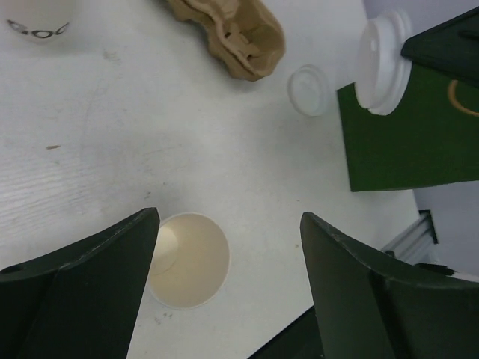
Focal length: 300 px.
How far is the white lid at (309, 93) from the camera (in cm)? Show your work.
Physical size: about 9.4 cm
Opposite edges: (303, 66), (314, 115)
Size in pixels = sqrt((314 - 303)^2 + (115 - 66)^2) = 50 px
Distance from the camera = focal length * physical size / size in pixels = 300 * 9.4 / 50 = 56.4 cm
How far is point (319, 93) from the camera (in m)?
0.555
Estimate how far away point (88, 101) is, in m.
0.334
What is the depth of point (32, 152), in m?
0.300
